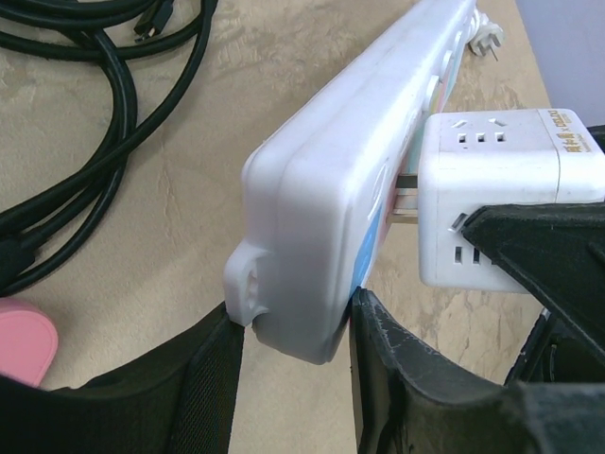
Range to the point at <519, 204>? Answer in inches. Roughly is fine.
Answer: About 5 inches
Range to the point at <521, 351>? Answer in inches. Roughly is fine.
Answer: About 16 inches
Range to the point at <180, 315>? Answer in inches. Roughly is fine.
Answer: About 8 inches
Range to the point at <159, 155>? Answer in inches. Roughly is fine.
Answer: About 8 inches
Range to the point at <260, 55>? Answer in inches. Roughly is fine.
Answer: About 10 inches
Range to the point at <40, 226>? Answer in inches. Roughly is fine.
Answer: About 7 inches
